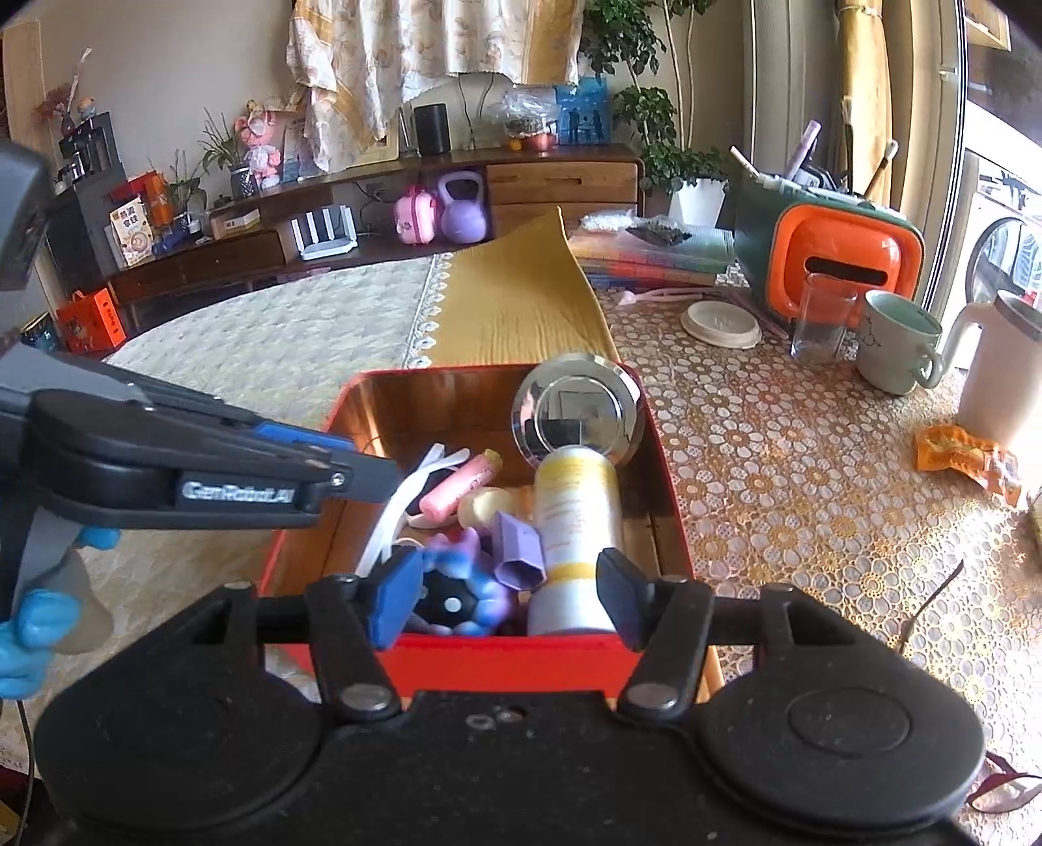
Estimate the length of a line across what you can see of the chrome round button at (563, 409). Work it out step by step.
Actual size: about 7.3 cm
Opposite edges: (511, 412), (642, 406)
Size in the image = sqrt((642 - 511)^2 + (412 - 406)^2) = 131 px
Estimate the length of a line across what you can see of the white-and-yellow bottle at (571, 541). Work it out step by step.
Actual size: about 3.8 cm
Opposite edges: (540, 540), (623, 543)
Size in the image = sqrt((623 - 540)^2 + (543 - 540)^2) = 83 px
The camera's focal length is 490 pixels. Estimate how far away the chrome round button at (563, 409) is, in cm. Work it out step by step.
Depth = focal length * actual size / size in the image = 490 * 7.3 / 131 = 27.3 cm
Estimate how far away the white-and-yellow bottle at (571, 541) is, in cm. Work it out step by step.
Depth = focal length * actual size / size in the image = 490 * 3.8 / 83 = 22.4 cm
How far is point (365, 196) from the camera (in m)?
1.768
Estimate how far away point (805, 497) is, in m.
0.278
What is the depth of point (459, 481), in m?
0.269
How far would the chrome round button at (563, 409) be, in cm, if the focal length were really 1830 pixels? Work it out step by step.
Depth = focal length * actual size / size in the image = 1830 * 7.3 / 131 = 102.0 cm
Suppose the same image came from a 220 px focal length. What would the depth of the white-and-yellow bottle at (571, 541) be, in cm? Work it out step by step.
Depth = focal length * actual size / size in the image = 220 * 3.8 / 83 = 10.1 cm
